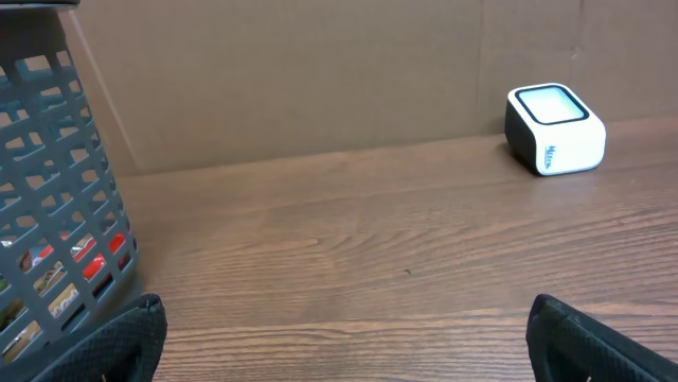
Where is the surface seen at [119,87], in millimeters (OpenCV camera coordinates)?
(-409, -193, 632)

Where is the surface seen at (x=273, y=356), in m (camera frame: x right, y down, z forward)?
(-0.055, 0.135, 0.283)

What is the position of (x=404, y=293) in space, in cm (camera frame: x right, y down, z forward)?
(6.0, 9.5, 32.1)

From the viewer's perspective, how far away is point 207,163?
2.275ft

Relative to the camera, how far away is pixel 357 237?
1.332ft

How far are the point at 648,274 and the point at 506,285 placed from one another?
0.395ft

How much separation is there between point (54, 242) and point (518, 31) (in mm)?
635

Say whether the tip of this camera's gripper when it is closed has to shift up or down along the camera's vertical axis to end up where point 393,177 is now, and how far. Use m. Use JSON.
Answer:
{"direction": "up", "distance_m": 0.055}

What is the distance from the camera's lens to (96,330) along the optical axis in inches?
2.72

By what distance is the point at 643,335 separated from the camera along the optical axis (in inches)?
9.92

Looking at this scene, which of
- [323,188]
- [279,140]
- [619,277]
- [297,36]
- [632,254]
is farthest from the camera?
[279,140]

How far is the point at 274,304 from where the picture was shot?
0.333 m

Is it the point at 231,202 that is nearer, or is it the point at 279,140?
the point at 231,202

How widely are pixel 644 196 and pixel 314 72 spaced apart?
19.18 inches

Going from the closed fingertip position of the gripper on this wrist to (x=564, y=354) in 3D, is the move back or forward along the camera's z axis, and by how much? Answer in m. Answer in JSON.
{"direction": "back", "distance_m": 0.019}

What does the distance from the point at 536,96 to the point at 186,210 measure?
1.773ft

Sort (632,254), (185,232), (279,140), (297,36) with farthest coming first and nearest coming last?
(279,140)
(297,36)
(185,232)
(632,254)

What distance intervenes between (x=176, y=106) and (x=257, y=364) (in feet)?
1.724

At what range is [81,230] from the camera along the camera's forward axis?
29.7 centimetres

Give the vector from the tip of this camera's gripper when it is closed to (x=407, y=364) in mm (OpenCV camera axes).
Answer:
(52, 97, 165)

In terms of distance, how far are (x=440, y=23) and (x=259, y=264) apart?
44.8 cm

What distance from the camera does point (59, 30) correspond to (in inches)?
11.27

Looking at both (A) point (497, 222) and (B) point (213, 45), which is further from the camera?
(B) point (213, 45)

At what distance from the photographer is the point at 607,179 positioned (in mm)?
430

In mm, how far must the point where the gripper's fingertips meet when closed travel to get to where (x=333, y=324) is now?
224

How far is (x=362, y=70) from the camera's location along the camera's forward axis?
0.578 metres

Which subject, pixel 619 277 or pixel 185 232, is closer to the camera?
pixel 619 277
